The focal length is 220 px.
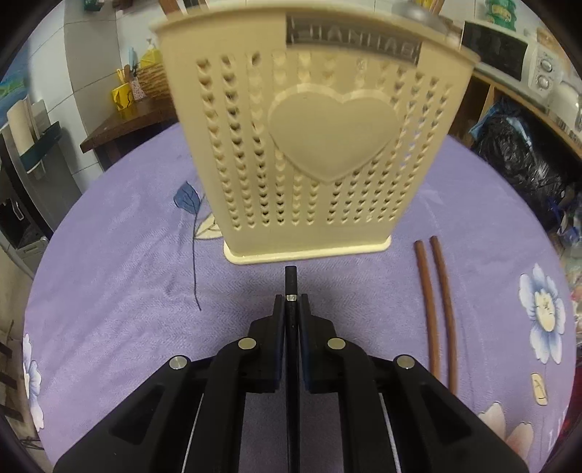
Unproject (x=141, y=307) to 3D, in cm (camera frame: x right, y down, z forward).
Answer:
(-11.1, 4.7, 13.3)

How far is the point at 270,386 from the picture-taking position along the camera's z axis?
63 mm

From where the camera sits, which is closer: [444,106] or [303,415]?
[444,106]

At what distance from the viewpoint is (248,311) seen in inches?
5.46

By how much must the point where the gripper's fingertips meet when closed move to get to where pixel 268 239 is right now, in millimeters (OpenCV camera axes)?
(-15, -38, 17)

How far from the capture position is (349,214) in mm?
133

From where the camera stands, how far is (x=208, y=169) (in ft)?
0.32

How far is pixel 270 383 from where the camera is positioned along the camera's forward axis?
0.207 ft

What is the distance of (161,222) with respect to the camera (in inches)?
7.17

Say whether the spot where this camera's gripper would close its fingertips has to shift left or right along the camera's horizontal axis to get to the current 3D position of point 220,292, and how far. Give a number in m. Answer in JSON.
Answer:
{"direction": "left", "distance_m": 0.049}

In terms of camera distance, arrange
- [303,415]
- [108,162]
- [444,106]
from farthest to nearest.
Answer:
[108,162]
[303,415]
[444,106]

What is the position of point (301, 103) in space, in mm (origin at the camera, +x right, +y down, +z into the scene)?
(4, -54, 73)

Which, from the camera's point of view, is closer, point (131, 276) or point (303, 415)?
point (303, 415)

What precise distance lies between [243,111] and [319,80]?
0.103ft

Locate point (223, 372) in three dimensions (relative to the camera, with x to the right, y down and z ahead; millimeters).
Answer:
(-22, 41, 61)

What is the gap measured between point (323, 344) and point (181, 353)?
9.6 centimetres

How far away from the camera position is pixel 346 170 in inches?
4.08

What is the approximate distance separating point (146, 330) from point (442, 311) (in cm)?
21.7

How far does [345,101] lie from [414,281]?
0.453 ft

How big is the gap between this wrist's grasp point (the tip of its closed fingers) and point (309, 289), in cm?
2.3

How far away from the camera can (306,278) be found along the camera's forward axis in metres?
0.15

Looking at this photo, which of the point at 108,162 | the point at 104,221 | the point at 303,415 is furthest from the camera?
the point at 108,162

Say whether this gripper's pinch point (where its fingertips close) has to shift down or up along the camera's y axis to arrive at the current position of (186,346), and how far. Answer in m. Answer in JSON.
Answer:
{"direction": "down", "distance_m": 0.031}

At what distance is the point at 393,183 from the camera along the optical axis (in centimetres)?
11.8

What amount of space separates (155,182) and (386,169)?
0.783 ft

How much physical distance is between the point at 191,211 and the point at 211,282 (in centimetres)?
7.6

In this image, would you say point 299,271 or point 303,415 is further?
point 299,271
